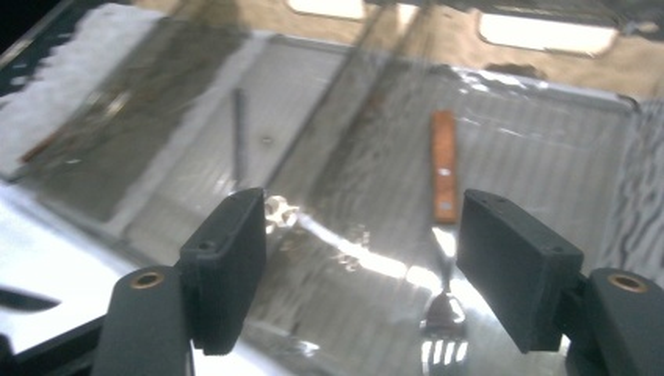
| more remote of pixel (130, 163) and pixel (256, 33) | Pixel (256, 33). |
| pixel (442, 276) observed depth | 21.3 centimetres. |
| Distance (pixel (445, 331), pixel (442, 276)) | 3.2 centimetres. |
